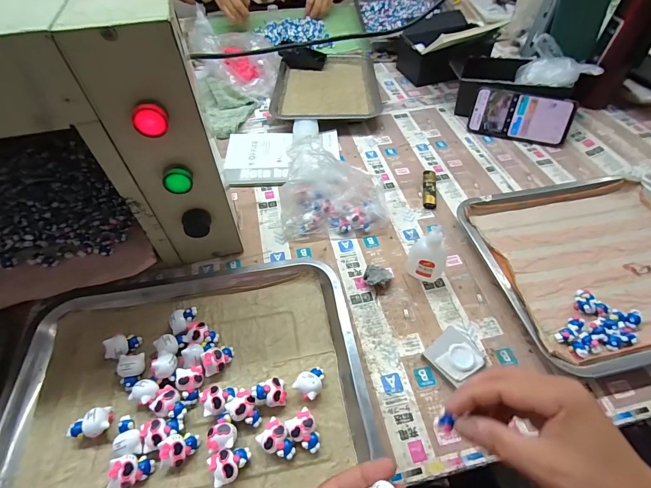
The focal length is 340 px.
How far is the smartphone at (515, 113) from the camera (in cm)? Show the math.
Edge pixels: (473, 108), (571, 124)
True span across the view ~ 18.2 cm
Apparent span = sqrt((571 - 473)**2 + (124 - 108)**2) = 99 px
Depth = focal length * true span / apparent span = 340 * 18.2 / 99 = 62.5 cm
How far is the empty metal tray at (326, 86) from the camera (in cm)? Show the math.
Edge pixels: (270, 101), (381, 99)
True span across the view ~ 24.1 cm
Apparent span = sqrt((381 - 270)**2 + (101 - 99)**2) = 111 px
Depth = focal length * true span / apparent span = 340 * 24.1 / 111 = 73.8 cm
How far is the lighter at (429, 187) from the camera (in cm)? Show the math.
Edge pixels: (429, 170), (429, 209)
True span across the view ~ 6.3 cm
Apparent span = 209 - 170 = 39 px
Depth = focal length * true span / apparent span = 340 * 6.3 / 39 = 54.9 cm
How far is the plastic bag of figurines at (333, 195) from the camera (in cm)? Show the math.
Edge pixels: (279, 189), (382, 188)
True span across the view ~ 14.6 cm
Apparent span = sqrt((382 - 279)**2 + (189 - 188)**2) = 103 px
Depth = focal length * true span / apparent span = 340 * 14.6 / 103 = 48.2 cm
